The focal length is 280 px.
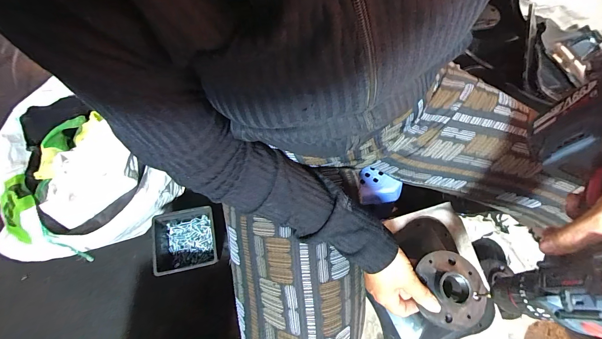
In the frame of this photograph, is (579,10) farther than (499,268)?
Yes

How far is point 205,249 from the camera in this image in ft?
2.172

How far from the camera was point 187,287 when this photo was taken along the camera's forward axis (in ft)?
2.346

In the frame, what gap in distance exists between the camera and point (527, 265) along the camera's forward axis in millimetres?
721

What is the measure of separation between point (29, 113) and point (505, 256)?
126.4cm

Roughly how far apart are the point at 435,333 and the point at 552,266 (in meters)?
0.232

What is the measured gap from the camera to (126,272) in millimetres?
701

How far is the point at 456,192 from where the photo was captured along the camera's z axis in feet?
1.609

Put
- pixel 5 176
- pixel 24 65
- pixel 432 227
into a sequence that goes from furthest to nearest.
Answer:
1. pixel 24 65
2. pixel 5 176
3. pixel 432 227

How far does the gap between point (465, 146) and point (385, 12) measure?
13.55 inches

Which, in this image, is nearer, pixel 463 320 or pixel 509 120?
pixel 463 320

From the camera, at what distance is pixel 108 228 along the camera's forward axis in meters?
0.569

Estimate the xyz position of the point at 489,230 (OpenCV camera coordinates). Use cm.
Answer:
(49.9, 16.0, 74.6)

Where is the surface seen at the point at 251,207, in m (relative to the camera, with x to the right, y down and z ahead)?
(-0.058, 0.044, 0.330)

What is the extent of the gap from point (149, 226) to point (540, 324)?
0.976 m

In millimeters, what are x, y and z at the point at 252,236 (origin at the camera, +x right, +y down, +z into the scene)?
(-65, 91, 382)

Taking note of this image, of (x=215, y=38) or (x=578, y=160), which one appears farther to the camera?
(x=578, y=160)

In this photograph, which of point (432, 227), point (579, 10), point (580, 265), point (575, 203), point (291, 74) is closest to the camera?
point (291, 74)

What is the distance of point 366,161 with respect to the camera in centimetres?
43.0

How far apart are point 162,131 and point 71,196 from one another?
1.335 feet

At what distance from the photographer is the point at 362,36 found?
172 millimetres

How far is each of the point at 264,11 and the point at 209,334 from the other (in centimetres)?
75.7

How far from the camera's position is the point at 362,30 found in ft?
0.555
